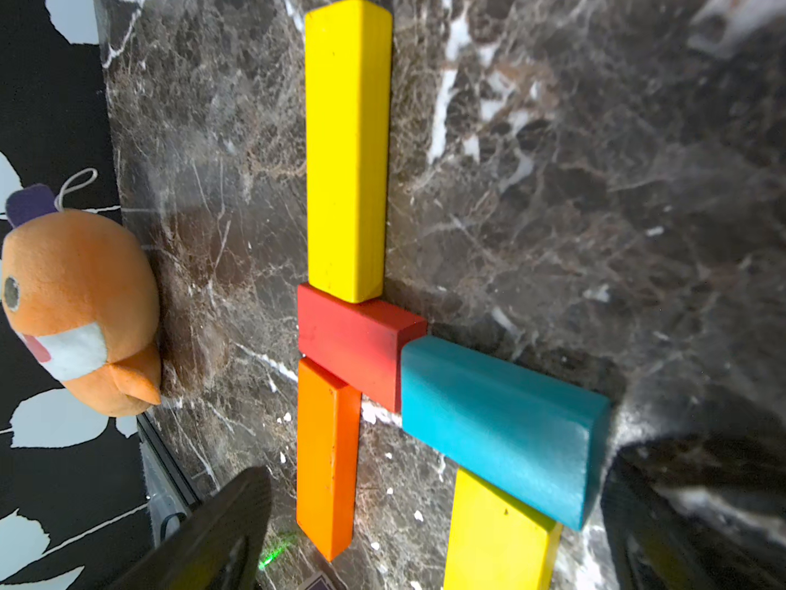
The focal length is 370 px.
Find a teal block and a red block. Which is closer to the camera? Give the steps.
Teal block: pixel (518, 425), depth ≈ 9.6 cm
Red block: pixel (352, 337), depth ≈ 13.6 cm
Compare the depths: 9.6 < 13.6
Closer to the camera: teal block
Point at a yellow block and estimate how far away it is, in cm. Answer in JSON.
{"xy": [349, 28], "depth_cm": 11.4}
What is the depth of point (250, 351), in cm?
23.2
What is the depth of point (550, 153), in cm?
9.6
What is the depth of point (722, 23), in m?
0.071
